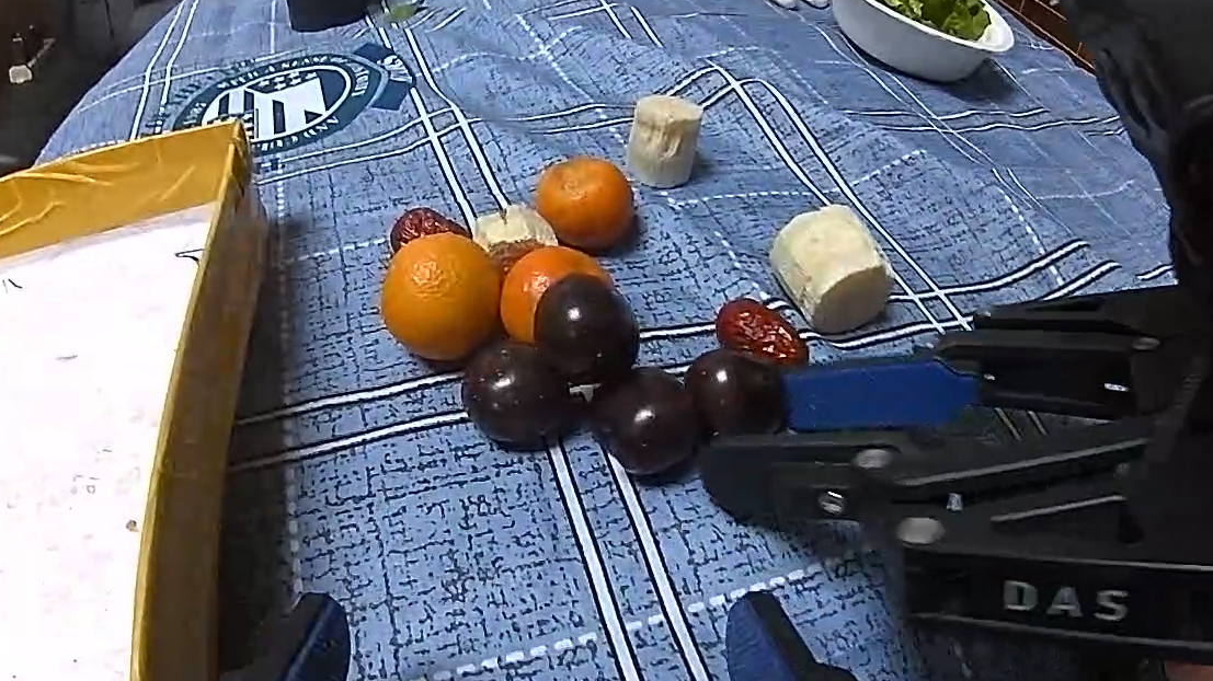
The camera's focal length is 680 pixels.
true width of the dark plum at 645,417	2.5 cm
